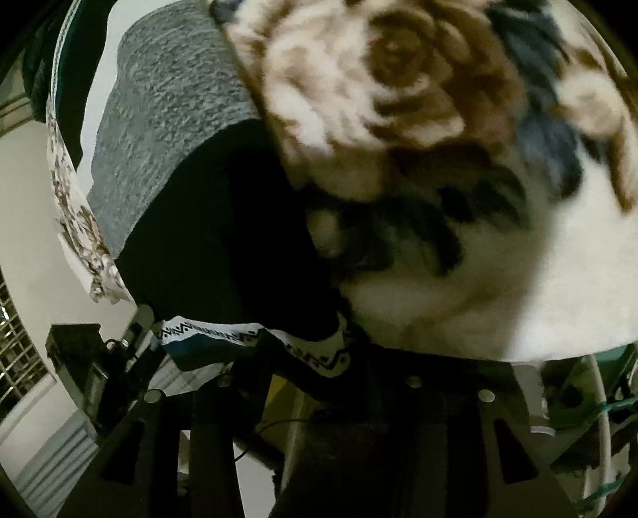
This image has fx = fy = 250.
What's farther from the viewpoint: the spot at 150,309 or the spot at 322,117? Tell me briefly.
The spot at 150,309 lies farther out.

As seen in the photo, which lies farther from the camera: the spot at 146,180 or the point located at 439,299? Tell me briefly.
The spot at 146,180 is further.

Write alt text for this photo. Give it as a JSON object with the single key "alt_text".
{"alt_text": "A black gripper in front of a cream floral plush fabric and a black, grey and white fabric, with a pale wall behind."}

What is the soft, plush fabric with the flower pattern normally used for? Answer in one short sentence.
Plush fabric like this is normally used to keep someone warm and comfortable.

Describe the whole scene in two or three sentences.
Two fabrics fill most of the view: a cream plush one with large brown flowers and dark leaves, and another with black, grey and white areas and a patterned trim. The dark parts of a gripper run along the bottom edge. Behind them are a pale wall, a barred or grid-like opening on the left, and some cables and equipment.

